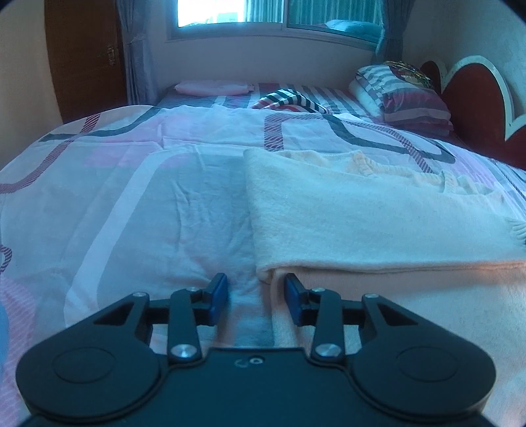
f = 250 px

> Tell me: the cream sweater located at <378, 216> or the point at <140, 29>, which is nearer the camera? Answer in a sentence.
It looks like the cream sweater located at <378, 216> is nearer.
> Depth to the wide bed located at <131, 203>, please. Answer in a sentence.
That's 211 mm.
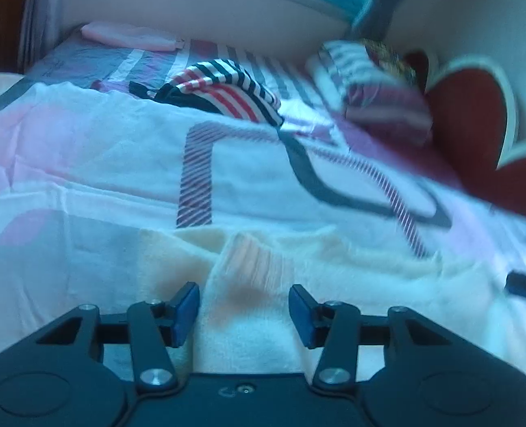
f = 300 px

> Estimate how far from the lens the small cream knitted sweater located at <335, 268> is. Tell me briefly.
About 223 mm from the camera.
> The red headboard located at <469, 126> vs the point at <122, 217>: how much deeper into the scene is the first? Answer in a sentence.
Depth difference is 1030 mm.
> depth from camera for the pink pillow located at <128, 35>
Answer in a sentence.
It's 1152 mm away.
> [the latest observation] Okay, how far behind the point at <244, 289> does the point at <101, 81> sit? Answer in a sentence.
I'd say 629 mm.
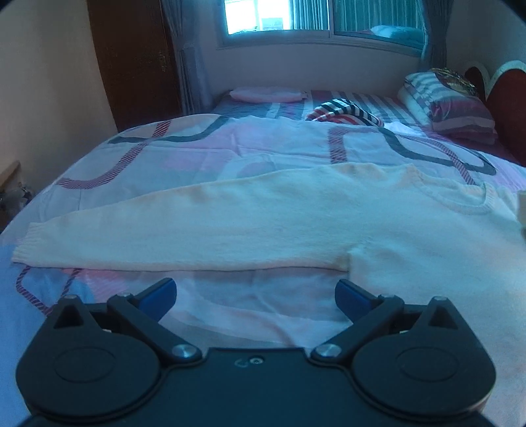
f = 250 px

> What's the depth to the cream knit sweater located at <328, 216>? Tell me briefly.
Depth: 237 mm.
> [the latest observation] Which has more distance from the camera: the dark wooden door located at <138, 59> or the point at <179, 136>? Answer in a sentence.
The dark wooden door located at <138, 59> is farther.
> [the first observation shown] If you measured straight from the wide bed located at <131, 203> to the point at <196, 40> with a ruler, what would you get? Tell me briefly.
About 1767 mm apart.
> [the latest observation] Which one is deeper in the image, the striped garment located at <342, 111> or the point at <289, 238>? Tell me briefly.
Probably the striped garment located at <342, 111>.
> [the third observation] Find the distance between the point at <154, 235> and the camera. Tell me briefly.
Roughly 237 mm.
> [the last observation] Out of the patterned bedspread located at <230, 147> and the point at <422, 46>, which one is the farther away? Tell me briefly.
The point at <422, 46>, I'd say.
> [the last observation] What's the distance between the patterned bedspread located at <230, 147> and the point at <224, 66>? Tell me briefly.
1662 mm
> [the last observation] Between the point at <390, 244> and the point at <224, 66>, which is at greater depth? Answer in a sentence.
That's the point at <224, 66>.
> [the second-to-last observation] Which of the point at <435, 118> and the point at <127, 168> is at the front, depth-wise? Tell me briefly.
Should be the point at <127, 168>.
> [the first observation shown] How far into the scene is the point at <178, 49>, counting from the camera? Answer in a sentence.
It's roughly 1399 mm from the lens.
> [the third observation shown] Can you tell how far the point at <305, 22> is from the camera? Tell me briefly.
Roughly 1417 mm from the viewpoint.
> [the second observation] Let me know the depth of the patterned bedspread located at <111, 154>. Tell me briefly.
224 mm from the camera.
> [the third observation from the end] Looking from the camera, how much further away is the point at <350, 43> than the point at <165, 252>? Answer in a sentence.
That's about 1216 mm.
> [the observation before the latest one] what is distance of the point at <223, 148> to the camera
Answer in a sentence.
The depth is 287 mm.
